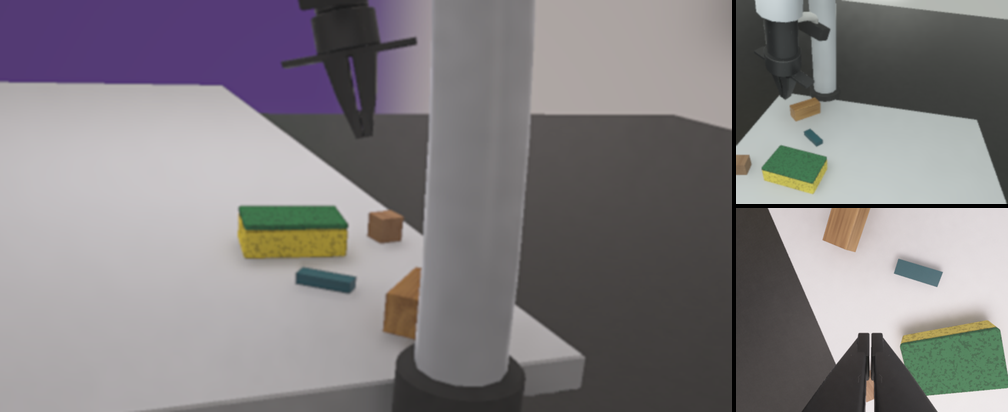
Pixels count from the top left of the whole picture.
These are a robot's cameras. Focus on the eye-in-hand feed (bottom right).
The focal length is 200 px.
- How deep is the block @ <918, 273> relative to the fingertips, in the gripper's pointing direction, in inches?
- 4.5 inches.
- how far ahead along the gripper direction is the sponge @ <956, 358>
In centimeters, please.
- 6.6 centimeters.
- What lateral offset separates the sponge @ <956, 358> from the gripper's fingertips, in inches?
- 3.7 inches right.
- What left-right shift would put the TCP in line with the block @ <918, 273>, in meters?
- 0.055 meters right.
